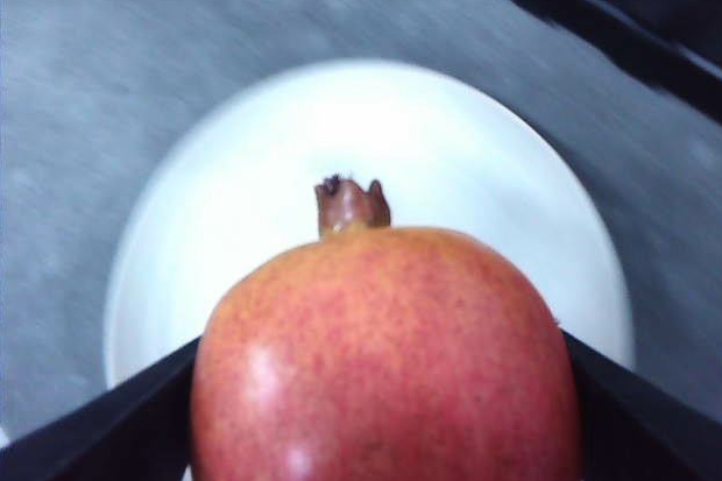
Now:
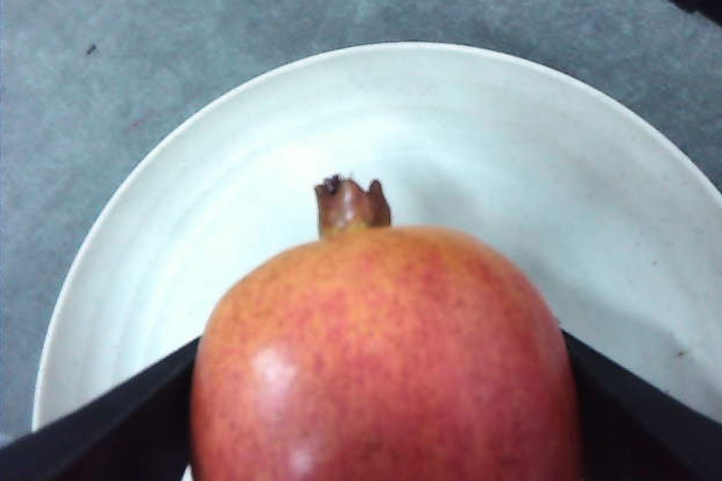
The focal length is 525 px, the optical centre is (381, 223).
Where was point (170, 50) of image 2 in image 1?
[174, 81]
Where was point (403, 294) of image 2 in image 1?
moved
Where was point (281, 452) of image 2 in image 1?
moved
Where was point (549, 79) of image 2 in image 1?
[441, 84]
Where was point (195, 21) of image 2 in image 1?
[192, 58]
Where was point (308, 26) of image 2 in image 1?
[276, 56]
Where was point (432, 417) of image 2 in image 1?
moved
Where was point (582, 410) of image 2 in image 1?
on the gripper
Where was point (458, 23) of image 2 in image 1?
[386, 47]
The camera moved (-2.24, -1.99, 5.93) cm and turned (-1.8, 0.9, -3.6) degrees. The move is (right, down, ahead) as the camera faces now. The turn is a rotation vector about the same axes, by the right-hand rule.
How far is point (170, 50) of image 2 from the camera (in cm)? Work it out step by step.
Match in image 1: (174, 81)
Lens distortion: small
Corrected for the turn = (174, 81) rotated by (1.8, -0.9, 3.6) degrees = (172, 49)
Disparity in x = 172 − 170 = 2 px, too small to triangulate
Depth by eye ≈ 20.0 cm
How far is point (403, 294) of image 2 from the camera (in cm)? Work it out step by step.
Match in image 1: it moved, so can't triangulate
Depth by eye ≈ 8.4 cm
